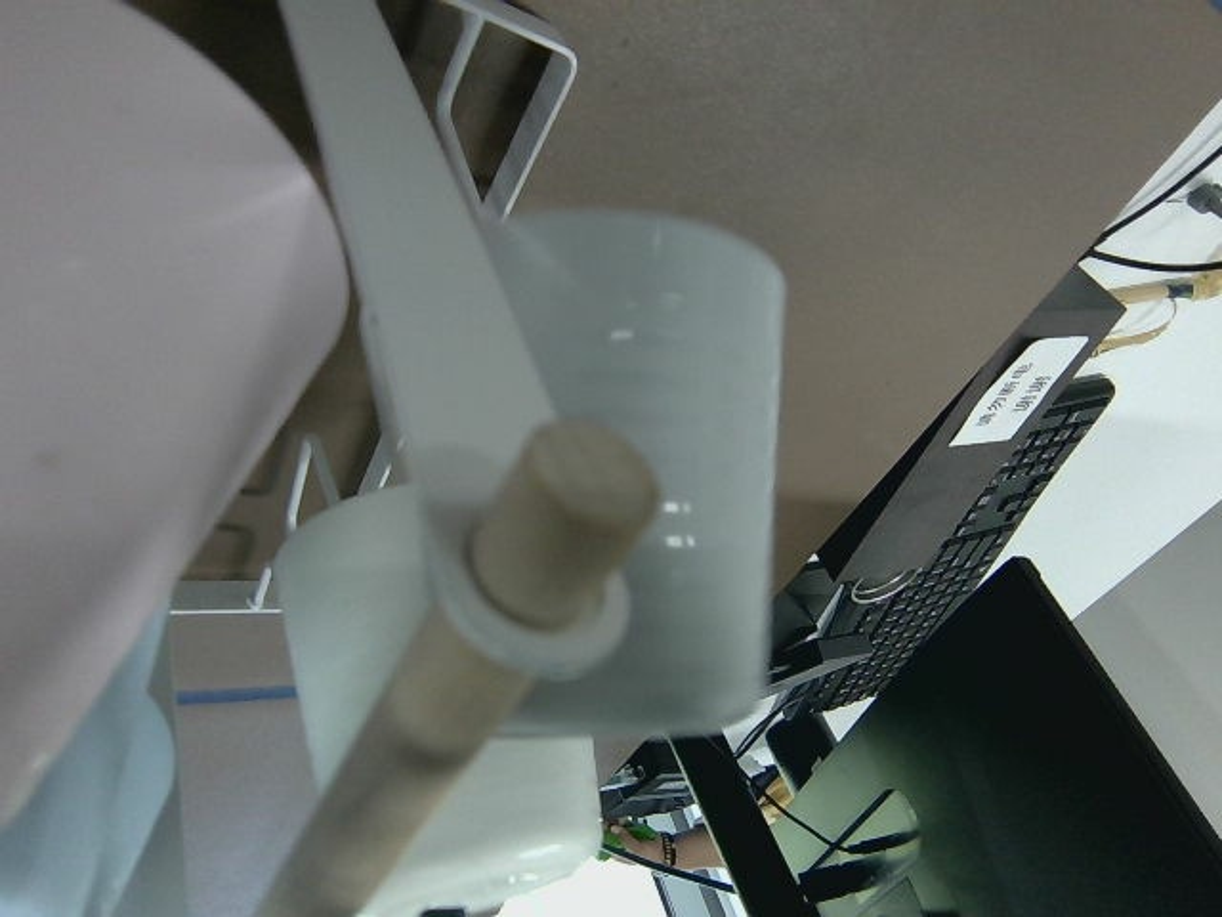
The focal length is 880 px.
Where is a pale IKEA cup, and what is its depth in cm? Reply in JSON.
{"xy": [646, 314], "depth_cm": 14.3}
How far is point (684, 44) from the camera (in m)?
0.236
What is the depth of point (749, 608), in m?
0.148
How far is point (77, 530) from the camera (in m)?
0.092
